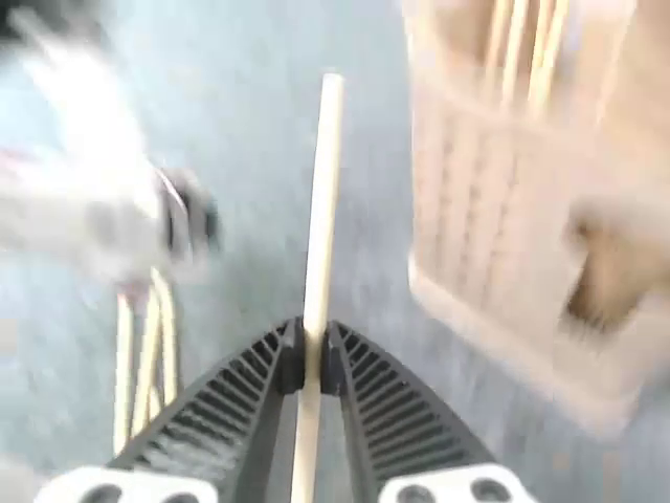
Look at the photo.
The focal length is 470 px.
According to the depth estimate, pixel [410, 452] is eighty-five millimetres from the camera.
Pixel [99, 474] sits seventy-three millimetres from the camera.
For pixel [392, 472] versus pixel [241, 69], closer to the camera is pixel [392, 472].
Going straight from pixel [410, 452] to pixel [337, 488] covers one hundred eighty-six millimetres.
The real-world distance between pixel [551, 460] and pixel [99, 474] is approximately two hundred thirty-seven millimetres.
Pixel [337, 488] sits two hundred forty-seven millimetres from the camera.
